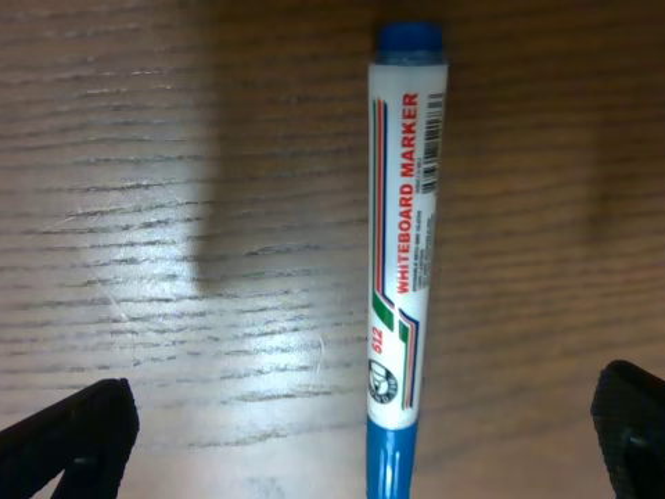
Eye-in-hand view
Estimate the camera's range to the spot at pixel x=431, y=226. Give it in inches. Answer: Maybe 4 in.
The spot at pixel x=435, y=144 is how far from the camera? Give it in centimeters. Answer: 9 cm.
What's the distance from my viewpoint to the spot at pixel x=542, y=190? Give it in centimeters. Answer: Approximately 11 cm.
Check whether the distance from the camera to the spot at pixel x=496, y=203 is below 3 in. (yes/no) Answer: No.
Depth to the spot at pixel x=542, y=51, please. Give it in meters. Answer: Its depth is about 0.10 m.
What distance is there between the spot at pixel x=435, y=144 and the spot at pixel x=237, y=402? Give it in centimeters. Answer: That's roughly 10 cm.
